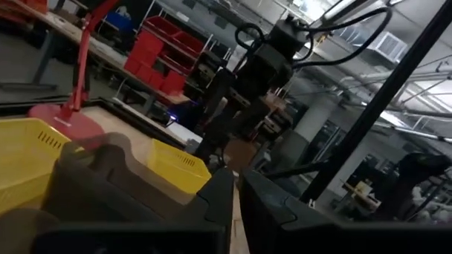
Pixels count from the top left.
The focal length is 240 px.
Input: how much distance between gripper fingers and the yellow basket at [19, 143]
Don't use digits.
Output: three hundred ninety-seven millimetres
